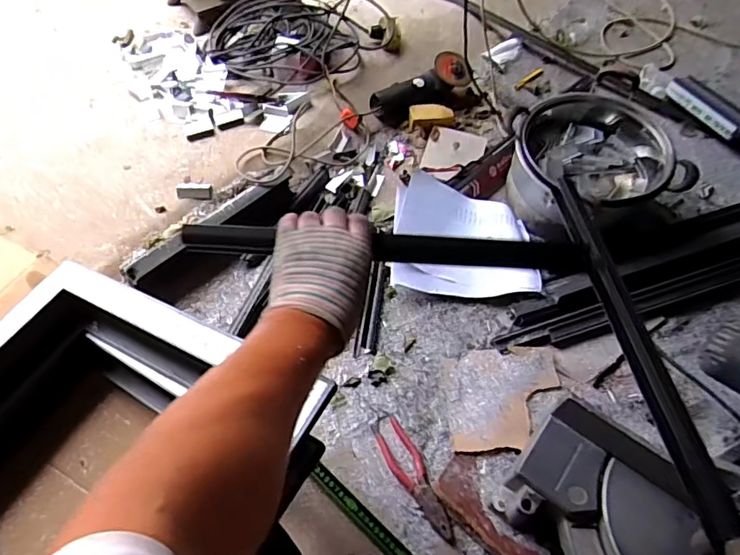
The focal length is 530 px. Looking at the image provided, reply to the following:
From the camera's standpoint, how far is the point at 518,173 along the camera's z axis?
42.80 inches

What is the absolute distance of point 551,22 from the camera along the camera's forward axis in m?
1.567

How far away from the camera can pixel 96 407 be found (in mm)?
837

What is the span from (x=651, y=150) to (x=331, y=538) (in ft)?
3.005

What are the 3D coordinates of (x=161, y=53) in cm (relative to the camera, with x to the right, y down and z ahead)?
(-53.7, -57.4, 132.9)

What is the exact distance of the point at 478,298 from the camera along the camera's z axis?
3.338 feet

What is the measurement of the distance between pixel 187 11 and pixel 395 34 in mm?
604

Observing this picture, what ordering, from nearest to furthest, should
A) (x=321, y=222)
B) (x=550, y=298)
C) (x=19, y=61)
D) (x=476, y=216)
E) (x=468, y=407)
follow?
(x=321, y=222)
(x=468, y=407)
(x=550, y=298)
(x=476, y=216)
(x=19, y=61)

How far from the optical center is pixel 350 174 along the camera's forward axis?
114.9 cm

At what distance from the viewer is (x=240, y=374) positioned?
347 millimetres

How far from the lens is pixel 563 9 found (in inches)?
63.07

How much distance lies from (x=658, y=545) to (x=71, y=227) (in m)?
1.068

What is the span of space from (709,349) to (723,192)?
610 mm

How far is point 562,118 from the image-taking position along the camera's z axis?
118.4 centimetres

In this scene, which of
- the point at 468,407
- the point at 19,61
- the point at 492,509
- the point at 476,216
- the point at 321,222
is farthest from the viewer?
the point at 19,61

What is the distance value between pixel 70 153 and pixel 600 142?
1127 millimetres

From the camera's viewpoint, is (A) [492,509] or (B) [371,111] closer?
(A) [492,509]

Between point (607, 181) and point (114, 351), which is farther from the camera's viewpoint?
point (607, 181)

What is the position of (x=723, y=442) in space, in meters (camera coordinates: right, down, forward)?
(0.486, 0.227, 0.771)

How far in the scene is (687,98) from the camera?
1.342 m

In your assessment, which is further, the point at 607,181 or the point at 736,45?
the point at 736,45

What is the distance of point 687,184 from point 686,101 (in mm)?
487

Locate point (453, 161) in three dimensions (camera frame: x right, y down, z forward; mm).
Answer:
(184, -257, 1201)
